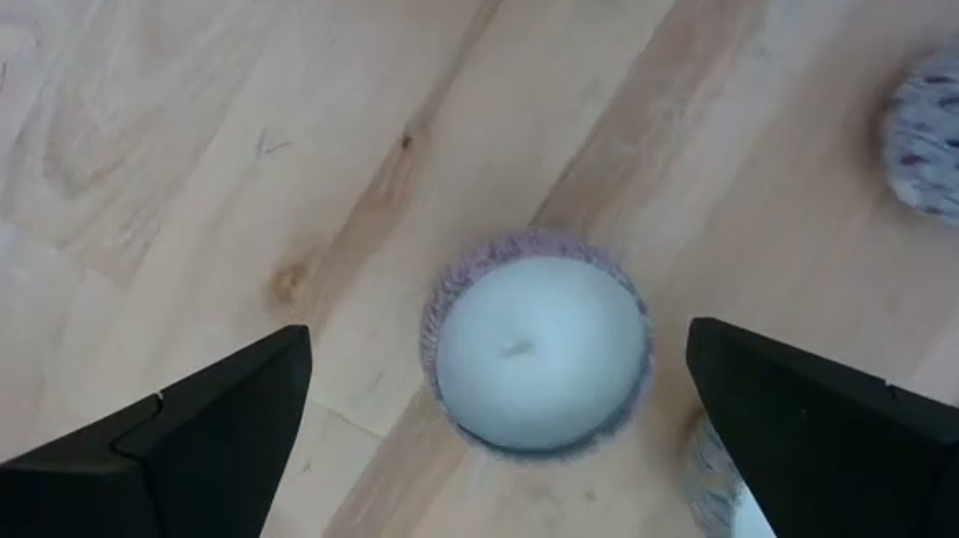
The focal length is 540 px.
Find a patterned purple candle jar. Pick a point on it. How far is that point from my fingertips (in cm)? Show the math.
Where the fingertips would meet: at (496, 340), depth ≈ 11.0 cm
Patterned purple candle jar: at (535, 332), depth ≈ 13.7 cm
Forward = object depth - fingertip depth = 13.7 - 11.0 = 2.7 cm
Right of the fingertips ≈ 1.3 cm
Down from the fingertips ≈ 0.3 cm
Total distance = sqrt(forward^2 + right^2 + down^2) = sqrt(2.7^2 + 1.3^2 + 0.3^2) = 3.0 cm
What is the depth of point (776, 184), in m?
0.167
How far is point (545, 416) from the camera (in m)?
0.142
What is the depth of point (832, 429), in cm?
7.1
